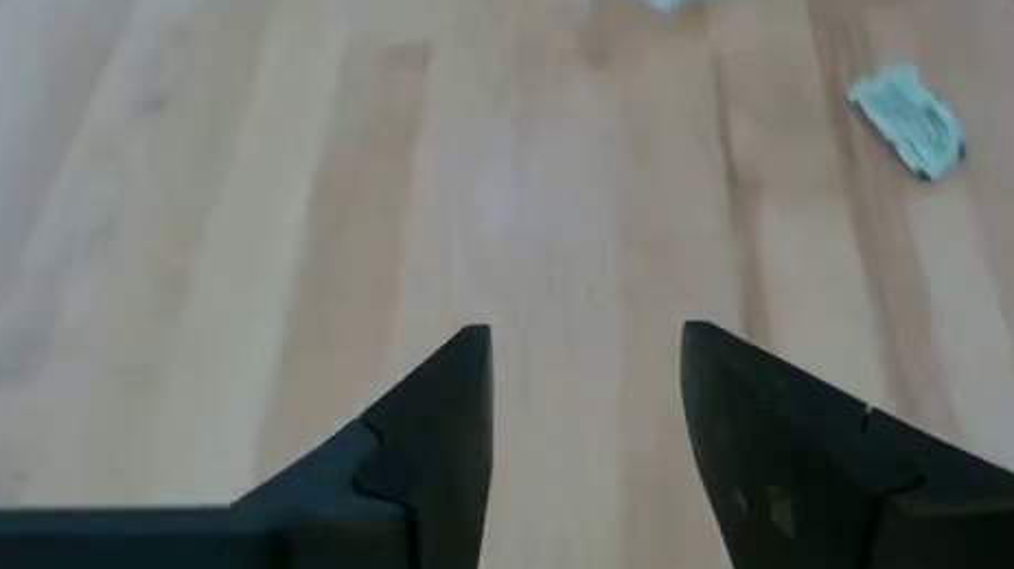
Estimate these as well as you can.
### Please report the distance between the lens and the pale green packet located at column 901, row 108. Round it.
30cm.

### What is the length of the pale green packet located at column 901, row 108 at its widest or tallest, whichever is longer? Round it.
It measures roughly 5cm.

